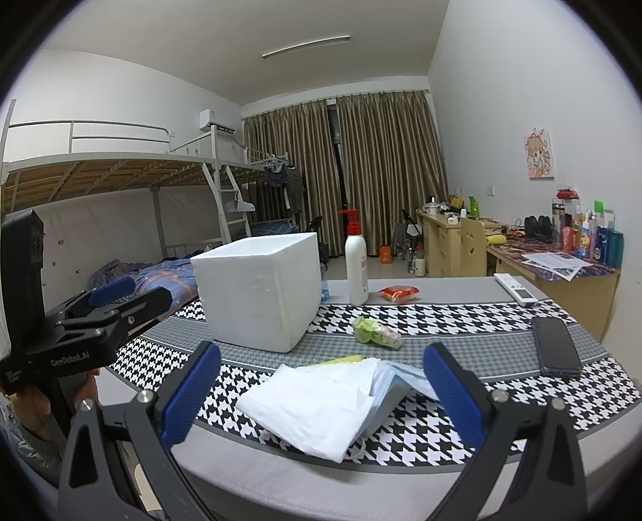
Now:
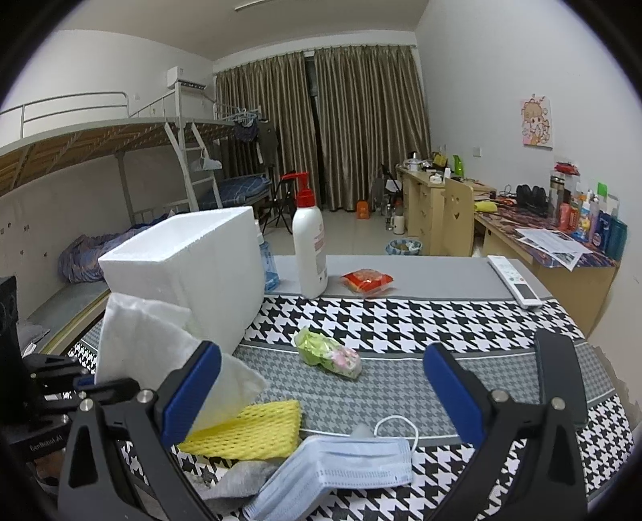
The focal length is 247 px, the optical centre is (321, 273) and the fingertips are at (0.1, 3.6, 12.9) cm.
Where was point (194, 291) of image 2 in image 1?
[285, 281]
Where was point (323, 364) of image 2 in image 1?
[373, 339]
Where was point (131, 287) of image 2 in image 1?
[229, 277]
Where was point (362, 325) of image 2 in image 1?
[398, 320]
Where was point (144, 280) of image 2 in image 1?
[246, 270]
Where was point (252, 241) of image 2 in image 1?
[317, 259]
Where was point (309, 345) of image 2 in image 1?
[364, 324]
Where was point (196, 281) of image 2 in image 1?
[288, 274]
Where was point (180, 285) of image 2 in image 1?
[278, 274]
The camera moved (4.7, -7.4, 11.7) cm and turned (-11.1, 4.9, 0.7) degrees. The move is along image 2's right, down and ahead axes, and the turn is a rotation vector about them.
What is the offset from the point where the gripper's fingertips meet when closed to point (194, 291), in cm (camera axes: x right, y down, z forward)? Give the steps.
In image 1: (285, 281)
Lens distortion: too large to triangulate
Estimated depth ≈ 21.9 cm
Right of the camera ≈ -12.5 cm
Down from the camera ≈ 1.8 cm
From the fingertips = (right, down, depth) - fingertips = (-12.5, 1.8, 21.9) - (0.1, 3.6, 12.9) = (-12.6, -1.8, 9.0) cm
Would closing now pinch that exact spot? no
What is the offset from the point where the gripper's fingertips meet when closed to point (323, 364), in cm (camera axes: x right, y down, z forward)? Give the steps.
In image 1: (373, 339)
Lens distortion: small
Corrected for the turn = (373, 339) rotated by (11.1, -4.9, -0.7) degrees = (350, 289)
Parallax in y = 289 - 364 = -75 px
Pixels from centre = 289 - 273 = 16 px
Depth = (focal length · move down - pixels from centre · move ahead) / parallax = (247 · (-7.4) - 16 · 11.7) / (-75) = (-1827.8 - 187.2) / (-75) = -2015 / (-75) = 26.9 cm
Right of the camera ≈ 0.2 cm
Down from the camera ≈ 10.4 cm
From the fingertips = (right, down, depth) - fingertips = (0.2, 10.4, 26.9) - (0.1, 3.6, 12.9) = (0.1, 6.8, 14.0) cm
Would closing now pinch that exact spot? no
